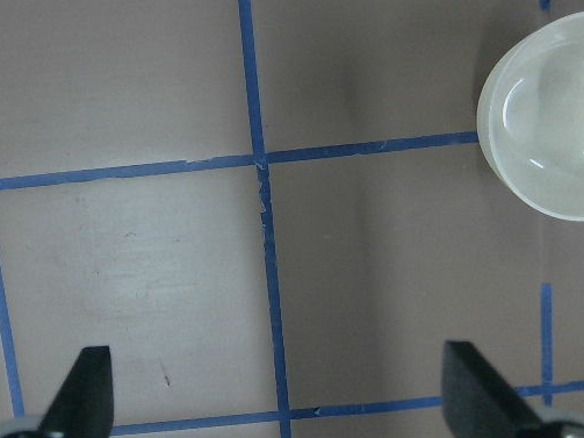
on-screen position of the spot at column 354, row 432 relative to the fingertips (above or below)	below
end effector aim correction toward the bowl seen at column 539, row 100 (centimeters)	right 24.1, up 7.7
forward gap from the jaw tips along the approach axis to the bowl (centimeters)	29.0
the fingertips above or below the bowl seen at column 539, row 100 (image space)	below
